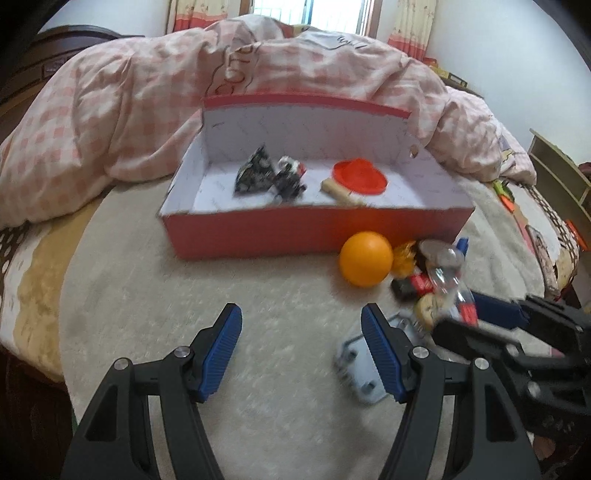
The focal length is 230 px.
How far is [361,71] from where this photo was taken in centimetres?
24.6

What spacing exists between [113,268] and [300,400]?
0.184 meters

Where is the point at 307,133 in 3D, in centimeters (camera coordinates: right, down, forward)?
(0.9, -14.6, 26.3)

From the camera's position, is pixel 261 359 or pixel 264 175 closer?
pixel 261 359

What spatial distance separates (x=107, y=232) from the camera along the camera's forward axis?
17.5 cm

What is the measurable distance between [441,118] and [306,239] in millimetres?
337

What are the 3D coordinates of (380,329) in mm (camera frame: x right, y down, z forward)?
(36, 37, 92)

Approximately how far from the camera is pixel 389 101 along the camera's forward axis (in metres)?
0.264

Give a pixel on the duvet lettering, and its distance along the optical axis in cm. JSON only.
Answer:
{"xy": [236, 62], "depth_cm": 22.0}

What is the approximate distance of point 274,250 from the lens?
0.573ft

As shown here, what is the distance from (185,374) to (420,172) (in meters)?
0.313

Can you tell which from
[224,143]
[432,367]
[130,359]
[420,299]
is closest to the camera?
[432,367]

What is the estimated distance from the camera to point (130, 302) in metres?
0.134

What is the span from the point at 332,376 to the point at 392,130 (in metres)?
0.302

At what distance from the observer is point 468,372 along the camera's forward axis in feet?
0.192

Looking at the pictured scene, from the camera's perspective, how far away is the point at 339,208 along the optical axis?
15.0cm

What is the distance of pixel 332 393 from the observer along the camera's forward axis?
0.115 metres

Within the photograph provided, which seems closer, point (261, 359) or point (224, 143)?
point (261, 359)
